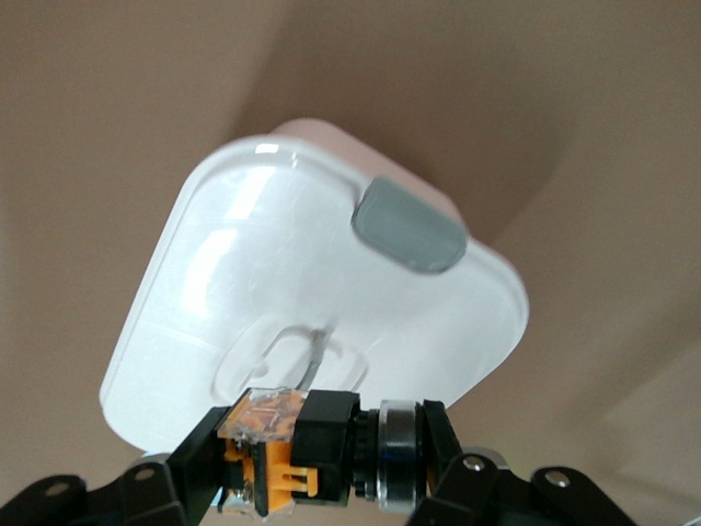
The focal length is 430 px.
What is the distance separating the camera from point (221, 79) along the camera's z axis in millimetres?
342

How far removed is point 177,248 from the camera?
9.89 inches

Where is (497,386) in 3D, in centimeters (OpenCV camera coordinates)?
(18.5, 15.5, 53.9)

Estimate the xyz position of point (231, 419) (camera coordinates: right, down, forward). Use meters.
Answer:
(-0.039, 0.050, 0.136)

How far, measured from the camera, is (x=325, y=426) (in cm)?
12.6

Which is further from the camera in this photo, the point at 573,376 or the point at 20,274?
the point at 573,376

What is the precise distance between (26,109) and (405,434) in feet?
1.392

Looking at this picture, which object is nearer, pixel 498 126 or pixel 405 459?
pixel 405 459

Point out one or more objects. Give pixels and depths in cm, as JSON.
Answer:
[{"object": "grey latch", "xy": [409, 226], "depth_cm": 23.5}, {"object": "box", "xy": [308, 297], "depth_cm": 27.2}]

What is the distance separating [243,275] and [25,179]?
0.977 ft

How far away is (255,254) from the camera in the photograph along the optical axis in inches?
9.94

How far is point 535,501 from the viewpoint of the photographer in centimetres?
10.0

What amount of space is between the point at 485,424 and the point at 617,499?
1.013 ft

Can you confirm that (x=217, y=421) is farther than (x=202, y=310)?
No

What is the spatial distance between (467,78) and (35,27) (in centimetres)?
33.8

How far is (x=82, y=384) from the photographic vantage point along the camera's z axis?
0.584 meters

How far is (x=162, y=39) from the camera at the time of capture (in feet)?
1.072

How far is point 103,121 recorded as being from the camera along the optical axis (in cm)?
36.7
